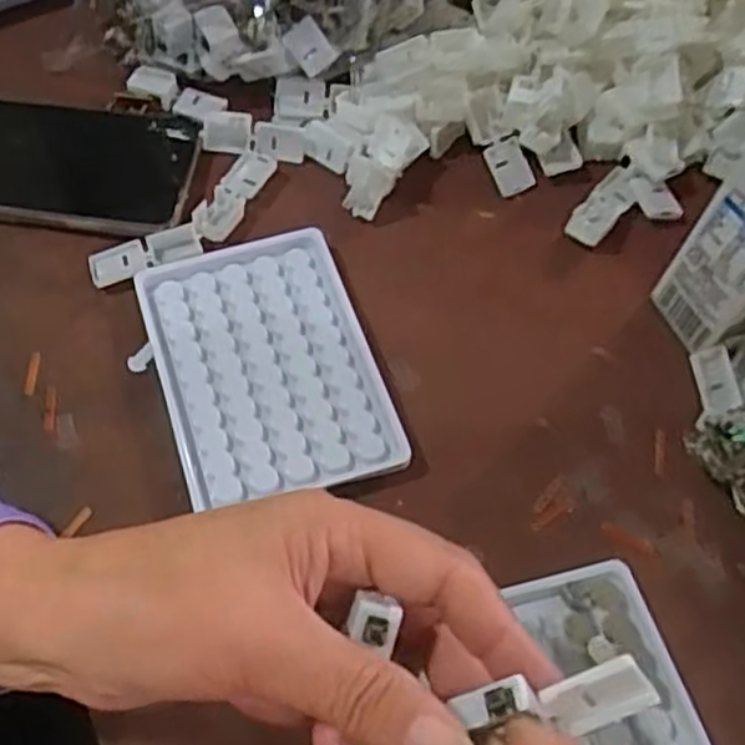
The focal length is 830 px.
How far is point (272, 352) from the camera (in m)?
0.38
